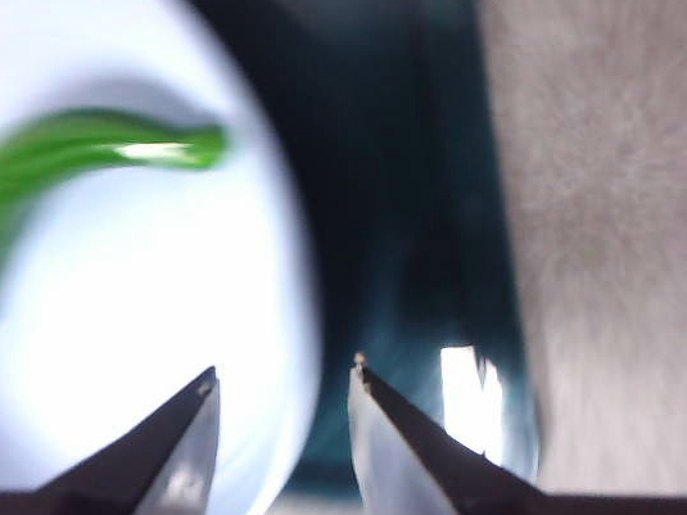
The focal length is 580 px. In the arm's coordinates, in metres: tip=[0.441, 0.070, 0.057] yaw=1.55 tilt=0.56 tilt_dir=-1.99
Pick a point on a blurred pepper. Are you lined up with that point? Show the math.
Blurred pepper: at (8, 225)
Where the gripper would land: (362, 359)
Offset right in the picture ≈ -0.109 m
Offset up in the picture ≈ 0.032 m
Picture right, in the arm's axes = (cos(yaw), sin(yaw)) = (cos(1.55), sin(1.55)) = (0.021, 1.000)
Picture up, in the arm's axes = (-sin(yaw), cos(yaw)) = (-1.000, 0.021)
Move = offset right × picture right + offset up × picture up = -0.109 × (0.021, 1.000) + 0.032 × (-1.000, 0.021) = (-0.034, -0.108) m
Goal = tip + move = (0.441, 0.070) + (-0.034, -0.108) = (0.407, -0.038) m
Distance to move = √((-0.034)² + (-0.108)²) = 0.113 m
Lined up (within 0.02 m)? 0.113 ≥ 0.02, so no
